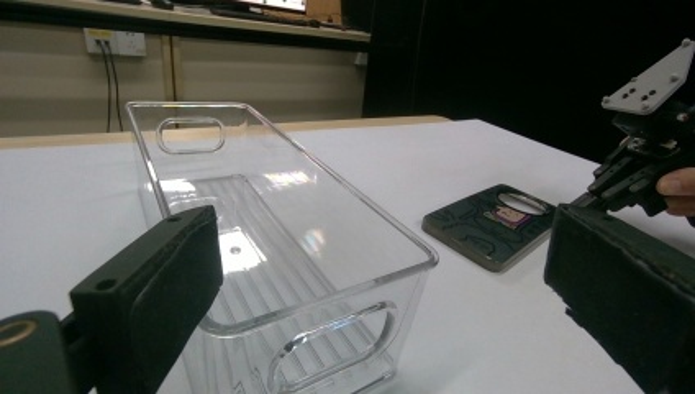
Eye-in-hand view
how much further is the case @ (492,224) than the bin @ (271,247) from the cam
0.06m
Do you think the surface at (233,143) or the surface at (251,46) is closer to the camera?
The surface at (233,143)
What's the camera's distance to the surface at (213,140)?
0.35m
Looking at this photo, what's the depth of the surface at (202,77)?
1.47m
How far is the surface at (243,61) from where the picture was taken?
1.55m
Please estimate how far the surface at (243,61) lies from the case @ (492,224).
1.49m
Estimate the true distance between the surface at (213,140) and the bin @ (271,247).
0.14m
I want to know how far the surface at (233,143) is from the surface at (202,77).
1.31m
